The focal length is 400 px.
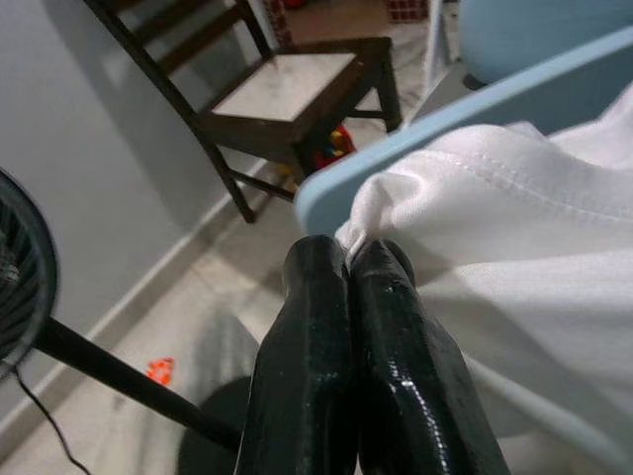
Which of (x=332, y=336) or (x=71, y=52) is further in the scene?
(x=71, y=52)

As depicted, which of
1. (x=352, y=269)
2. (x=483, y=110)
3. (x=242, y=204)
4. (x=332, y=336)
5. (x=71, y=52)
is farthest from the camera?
(x=242, y=204)

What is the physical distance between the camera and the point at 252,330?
100.2cm

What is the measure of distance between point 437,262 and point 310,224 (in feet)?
0.860

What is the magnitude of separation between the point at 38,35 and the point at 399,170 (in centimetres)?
99.7

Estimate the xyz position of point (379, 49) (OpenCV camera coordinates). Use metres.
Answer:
(0.135, -0.424, 0.904)

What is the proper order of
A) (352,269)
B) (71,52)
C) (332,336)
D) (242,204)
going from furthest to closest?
1. (242,204)
2. (71,52)
3. (352,269)
4. (332,336)

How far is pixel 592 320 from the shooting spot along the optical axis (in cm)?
8.6

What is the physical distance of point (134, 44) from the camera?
865 millimetres

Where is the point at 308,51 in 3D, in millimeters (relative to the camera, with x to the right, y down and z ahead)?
(-30, -469, 1011)

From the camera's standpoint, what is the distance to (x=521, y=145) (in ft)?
0.325

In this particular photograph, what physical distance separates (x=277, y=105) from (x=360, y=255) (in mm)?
856

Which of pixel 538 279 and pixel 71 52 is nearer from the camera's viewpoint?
pixel 538 279

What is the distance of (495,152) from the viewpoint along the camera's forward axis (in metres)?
0.098

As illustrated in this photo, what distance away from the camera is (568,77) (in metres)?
0.356

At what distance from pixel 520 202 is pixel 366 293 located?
0.173 ft

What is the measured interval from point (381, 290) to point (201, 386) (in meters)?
0.985

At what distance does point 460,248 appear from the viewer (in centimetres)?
10.0

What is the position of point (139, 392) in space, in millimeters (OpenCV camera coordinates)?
(-280, 241, 621)

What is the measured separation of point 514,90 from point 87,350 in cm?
58.8

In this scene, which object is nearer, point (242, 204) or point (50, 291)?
point (50, 291)

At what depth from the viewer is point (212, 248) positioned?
123.5 cm

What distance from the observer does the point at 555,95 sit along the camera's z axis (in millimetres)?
361
